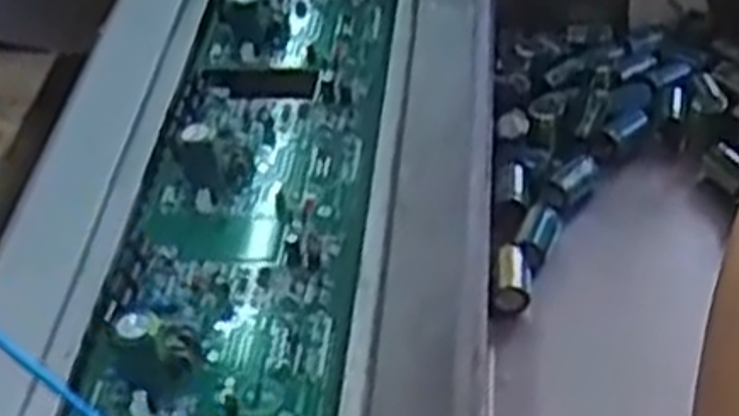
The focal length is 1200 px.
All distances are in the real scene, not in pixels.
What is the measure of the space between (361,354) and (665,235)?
7.77 inches

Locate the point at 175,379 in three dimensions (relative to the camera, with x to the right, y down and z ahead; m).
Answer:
(-0.071, 0.063, 0.448)

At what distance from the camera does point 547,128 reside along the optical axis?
0.596m

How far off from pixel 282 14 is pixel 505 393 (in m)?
0.236

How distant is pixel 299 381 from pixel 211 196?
11.2 cm

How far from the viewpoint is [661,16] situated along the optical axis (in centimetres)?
67.2

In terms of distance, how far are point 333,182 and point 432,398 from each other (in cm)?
13.8

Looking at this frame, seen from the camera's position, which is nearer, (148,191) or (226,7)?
(148,191)

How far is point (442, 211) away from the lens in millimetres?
496

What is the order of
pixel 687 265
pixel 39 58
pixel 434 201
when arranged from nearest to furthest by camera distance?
pixel 434 201 → pixel 687 265 → pixel 39 58

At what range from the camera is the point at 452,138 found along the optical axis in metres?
0.529

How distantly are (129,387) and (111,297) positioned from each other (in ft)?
0.133

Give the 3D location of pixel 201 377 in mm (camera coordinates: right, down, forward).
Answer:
(-61, 62, 448)

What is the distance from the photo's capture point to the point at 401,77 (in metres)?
0.577

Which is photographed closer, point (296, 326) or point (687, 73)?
point (296, 326)

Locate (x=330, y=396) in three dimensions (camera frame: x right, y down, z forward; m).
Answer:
(-0.014, 0.069, 0.443)

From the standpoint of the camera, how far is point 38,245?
50.4 centimetres

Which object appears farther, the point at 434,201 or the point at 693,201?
the point at 693,201

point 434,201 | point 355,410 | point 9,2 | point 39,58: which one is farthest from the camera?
point 9,2

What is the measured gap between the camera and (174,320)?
47.5 centimetres

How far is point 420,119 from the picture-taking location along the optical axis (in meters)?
0.542

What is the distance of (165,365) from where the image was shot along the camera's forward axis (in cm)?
45.0

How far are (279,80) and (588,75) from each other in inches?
6.29
